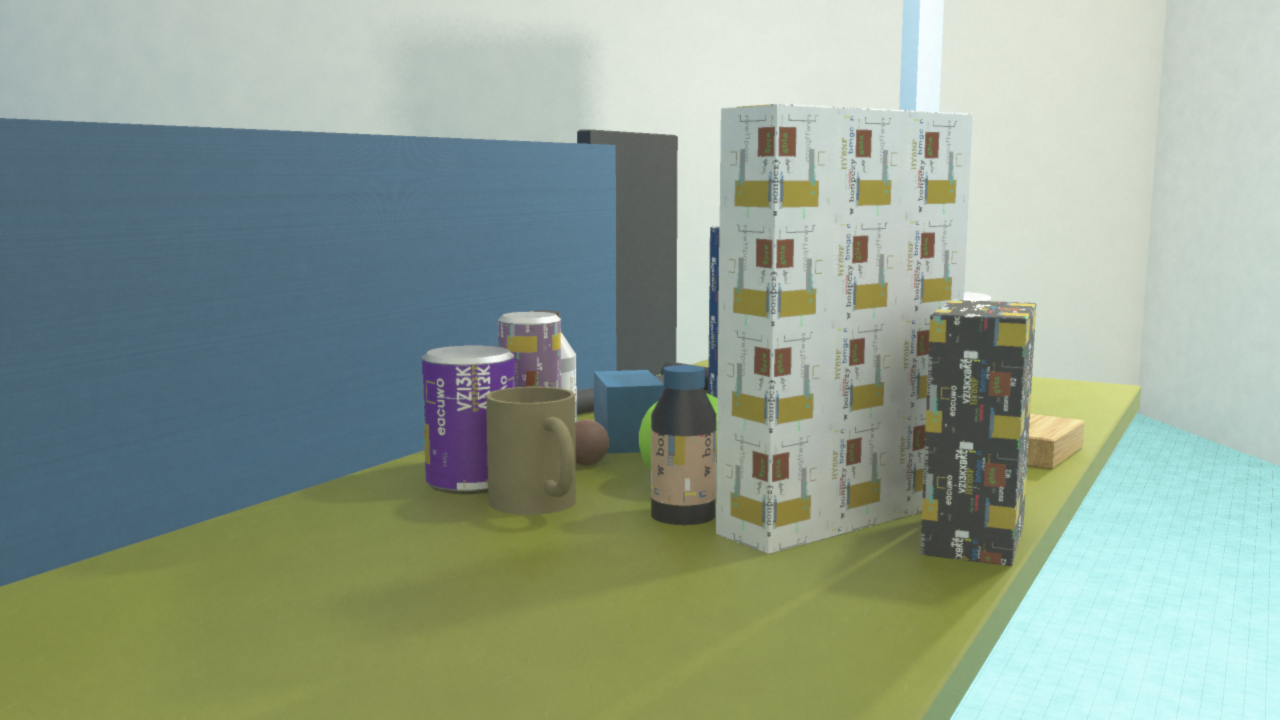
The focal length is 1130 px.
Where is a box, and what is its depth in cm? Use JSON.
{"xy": [831, 312], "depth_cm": 76.4}
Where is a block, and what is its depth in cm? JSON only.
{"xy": [624, 405], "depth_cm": 102.7}
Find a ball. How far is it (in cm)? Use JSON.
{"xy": [590, 442], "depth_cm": 97.0}
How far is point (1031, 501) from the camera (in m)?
0.881
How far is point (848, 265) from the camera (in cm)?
76.8
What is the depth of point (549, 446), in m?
0.842
